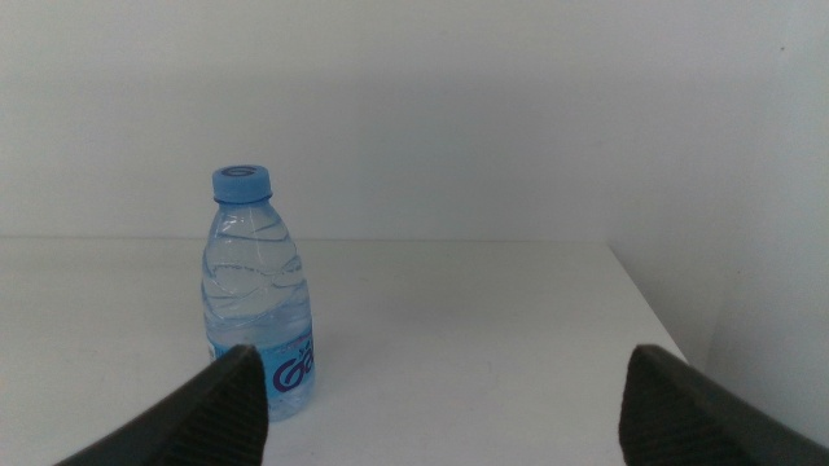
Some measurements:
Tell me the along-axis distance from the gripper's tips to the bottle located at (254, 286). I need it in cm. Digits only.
21.0
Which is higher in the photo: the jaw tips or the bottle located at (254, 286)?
the bottle located at (254, 286)
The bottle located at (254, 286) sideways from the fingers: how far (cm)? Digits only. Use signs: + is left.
10.0
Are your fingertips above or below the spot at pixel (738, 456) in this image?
above
